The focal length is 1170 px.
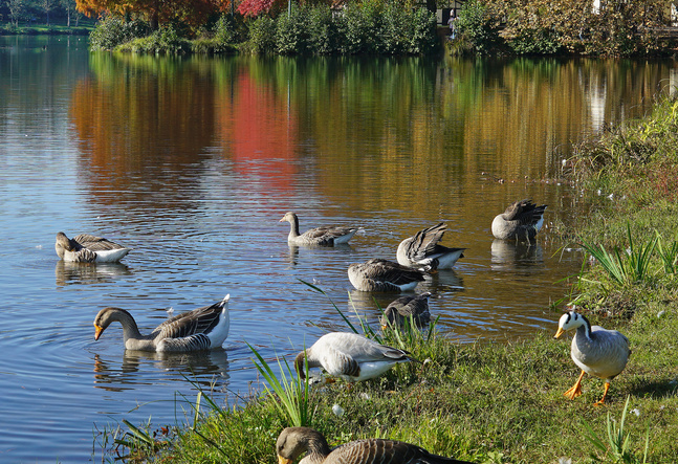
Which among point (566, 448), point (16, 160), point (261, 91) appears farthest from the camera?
point (261, 91)

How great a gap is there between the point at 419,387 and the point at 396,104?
29.8 metres

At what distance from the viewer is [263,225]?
18620 millimetres

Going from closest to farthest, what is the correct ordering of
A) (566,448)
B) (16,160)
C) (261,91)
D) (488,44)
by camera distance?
1. (566,448)
2. (16,160)
3. (261,91)
4. (488,44)

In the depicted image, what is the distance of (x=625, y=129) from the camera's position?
963 inches

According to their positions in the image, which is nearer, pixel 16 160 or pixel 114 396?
pixel 114 396

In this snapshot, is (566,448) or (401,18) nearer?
(566,448)

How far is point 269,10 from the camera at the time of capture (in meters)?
77.4

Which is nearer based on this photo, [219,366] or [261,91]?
[219,366]

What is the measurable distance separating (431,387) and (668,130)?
13519mm

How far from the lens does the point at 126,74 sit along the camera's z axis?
184 ft

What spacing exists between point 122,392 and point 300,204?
33.2 ft

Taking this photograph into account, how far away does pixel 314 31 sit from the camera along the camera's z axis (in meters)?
73.4

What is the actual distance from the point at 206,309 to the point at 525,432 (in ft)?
14.0

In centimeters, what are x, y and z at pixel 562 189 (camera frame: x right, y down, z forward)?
(402, -81, 2166)

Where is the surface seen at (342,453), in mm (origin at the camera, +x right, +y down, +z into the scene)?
(7, 1198, 6485)

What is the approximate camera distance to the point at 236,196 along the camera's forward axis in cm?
2146

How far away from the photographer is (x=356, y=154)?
2694 centimetres

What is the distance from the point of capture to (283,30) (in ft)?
240

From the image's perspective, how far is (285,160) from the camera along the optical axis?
85.2 ft

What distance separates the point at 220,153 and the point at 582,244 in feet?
42.0

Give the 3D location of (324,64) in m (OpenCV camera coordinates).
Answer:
(-0.83, -9.30, 64.24)

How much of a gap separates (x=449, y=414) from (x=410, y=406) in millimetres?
382
